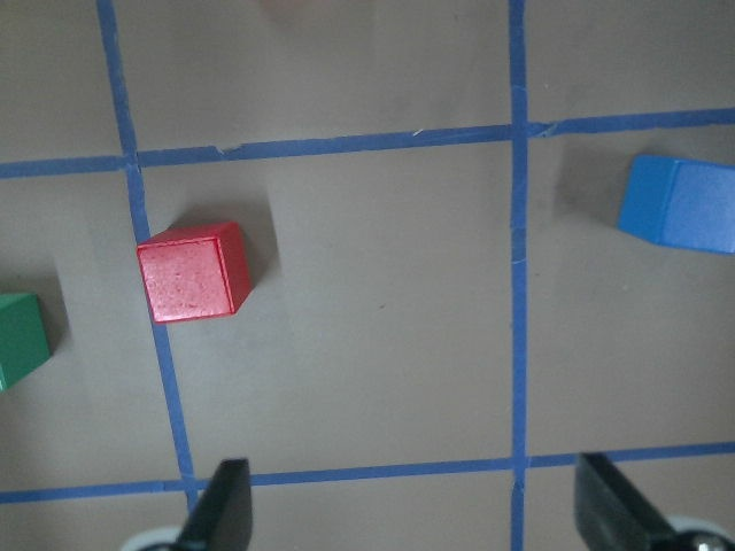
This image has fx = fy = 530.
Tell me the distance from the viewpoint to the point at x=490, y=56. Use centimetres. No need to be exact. Around 32 cm
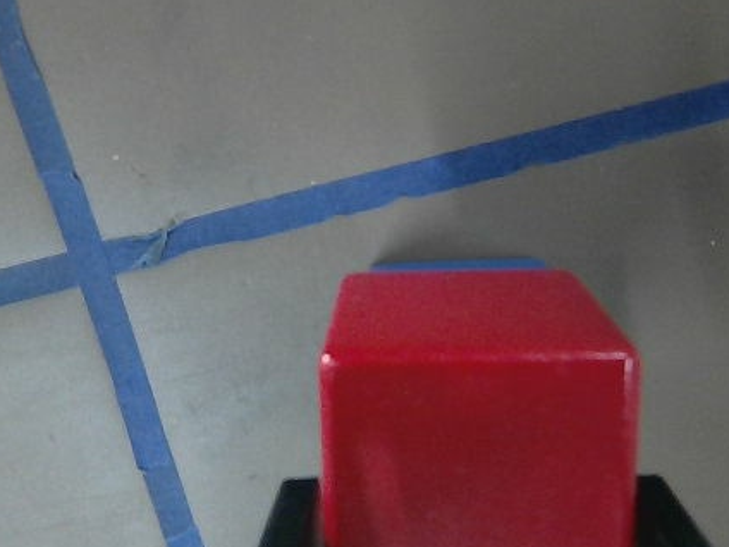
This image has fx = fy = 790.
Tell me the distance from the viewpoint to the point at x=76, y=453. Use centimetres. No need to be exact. Around 24 cm
